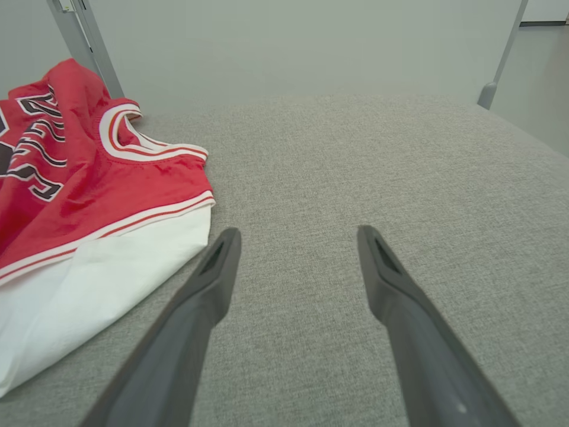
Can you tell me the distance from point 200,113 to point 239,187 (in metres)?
0.18

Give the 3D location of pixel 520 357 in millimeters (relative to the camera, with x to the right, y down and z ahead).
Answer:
(124, 76, 148)

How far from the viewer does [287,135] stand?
1.012 ft

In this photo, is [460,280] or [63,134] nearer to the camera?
[460,280]

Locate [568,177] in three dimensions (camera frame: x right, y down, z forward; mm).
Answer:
(257, -33, 253)

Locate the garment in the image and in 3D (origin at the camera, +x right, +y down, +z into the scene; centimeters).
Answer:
(45,195), at (-18.4, -1.4, 22.3)

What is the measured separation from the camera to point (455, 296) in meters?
0.17

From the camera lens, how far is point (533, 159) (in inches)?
10.79

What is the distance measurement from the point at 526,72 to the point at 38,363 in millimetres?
3187

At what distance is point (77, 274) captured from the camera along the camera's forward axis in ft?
0.56

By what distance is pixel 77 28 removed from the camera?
1.874 ft

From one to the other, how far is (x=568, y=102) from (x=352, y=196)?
248.0 centimetres

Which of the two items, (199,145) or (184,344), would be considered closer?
(184,344)

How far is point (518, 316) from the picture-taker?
0.534 ft

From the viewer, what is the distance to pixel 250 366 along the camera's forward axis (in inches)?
5.85

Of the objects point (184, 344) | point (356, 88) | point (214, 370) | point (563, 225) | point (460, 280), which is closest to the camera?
point (184, 344)

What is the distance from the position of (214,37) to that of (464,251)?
2.116 ft

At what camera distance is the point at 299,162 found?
0.27 meters
